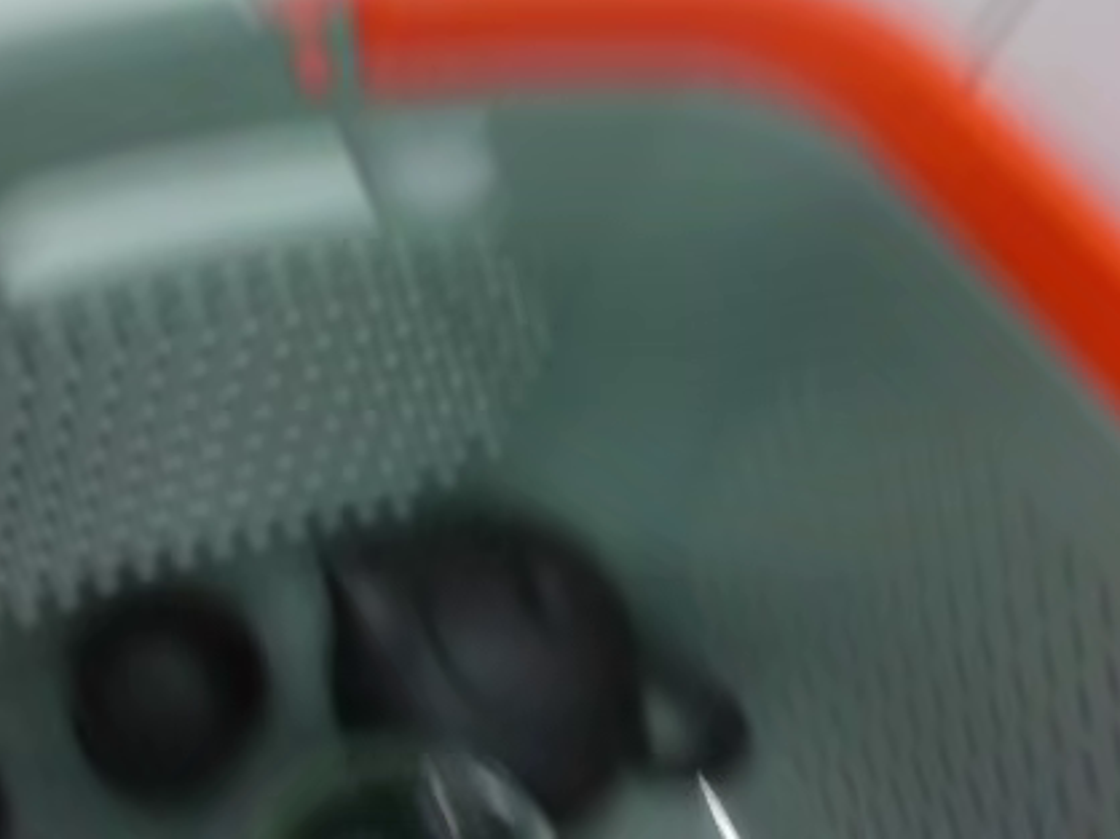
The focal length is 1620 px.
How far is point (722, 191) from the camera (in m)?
0.358
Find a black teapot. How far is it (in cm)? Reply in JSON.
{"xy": [483, 636], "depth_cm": 37.8}
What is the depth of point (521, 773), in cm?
36.7
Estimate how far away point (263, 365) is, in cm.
35.9
